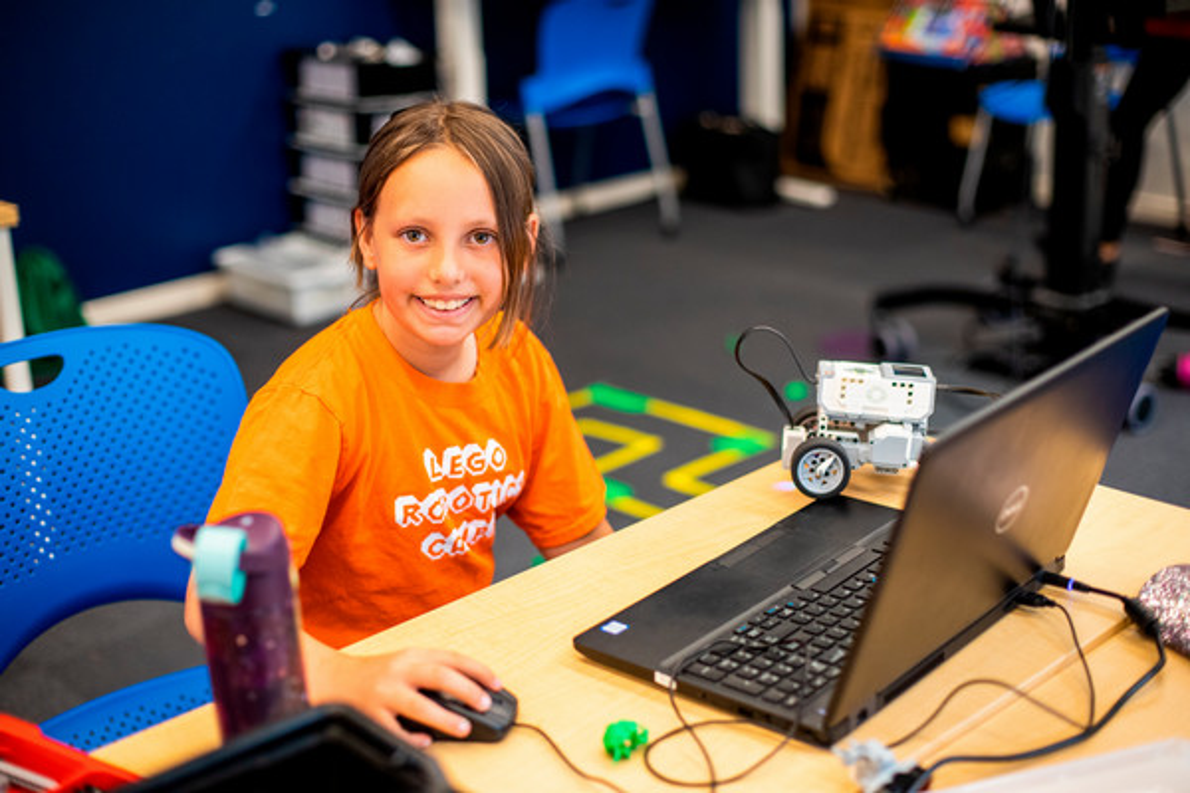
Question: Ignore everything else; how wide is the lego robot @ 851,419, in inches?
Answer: roughly 6.1 inches

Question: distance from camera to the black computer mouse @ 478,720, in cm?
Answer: roughly 164.4 centimeters

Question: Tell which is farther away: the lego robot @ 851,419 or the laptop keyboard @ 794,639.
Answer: the lego robot

